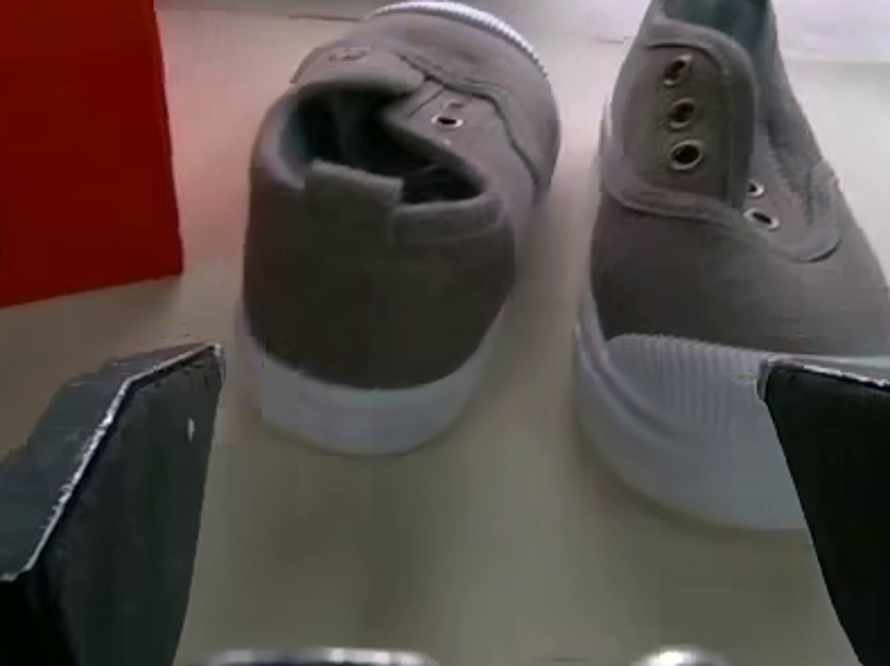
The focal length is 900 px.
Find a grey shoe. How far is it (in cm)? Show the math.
Location: (737, 263)
Endpoints: (599, 212), (868, 245)
Size in pixels = sqrt((868 - 599)**2 + (245 - 212)**2) = 271 px
Actual size ~ 5.8 cm
Depth = focal length * actual size / size in pixels = 900 * 5.8 / 271 = 19.3 cm
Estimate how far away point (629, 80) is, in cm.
23.4
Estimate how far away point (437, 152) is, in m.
0.187
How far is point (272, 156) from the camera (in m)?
0.178
